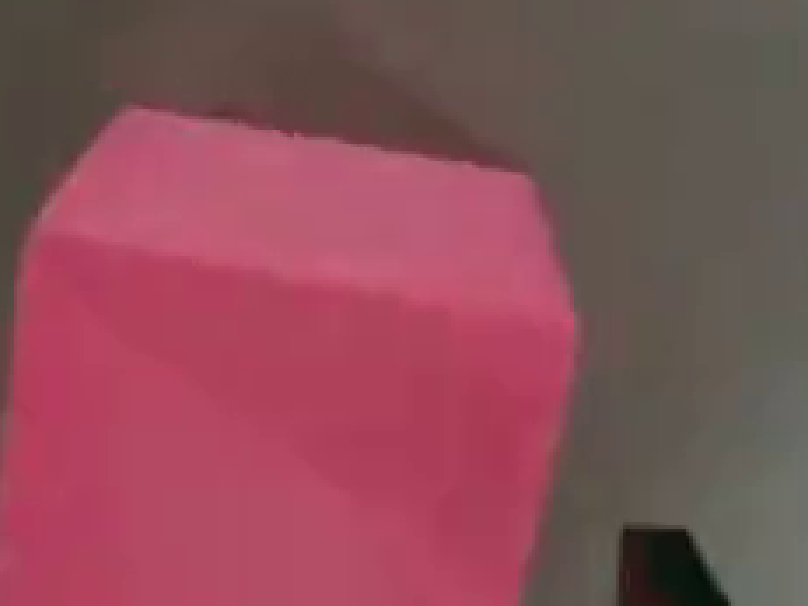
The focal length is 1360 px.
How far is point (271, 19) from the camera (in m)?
0.190
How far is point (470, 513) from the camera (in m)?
0.135
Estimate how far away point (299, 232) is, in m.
0.144
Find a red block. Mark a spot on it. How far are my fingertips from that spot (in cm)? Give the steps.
Where the fingertips would meet: at (228, 548), depth ≈ 15.6 cm
Red block: at (299, 348), depth ≈ 13.3 cm
Forward = object depth - fingertip depth = 13.3 - 15.6 = -2.3 cm
Right of the fingertips ≈ 0.8 cm
Down from the fingertips ≈ -2.7 cm
Straight-line distance = √(forward² + right² + down²) = √((-2.3)² + 0.8² + (-2.7)²) = 3.6 cm
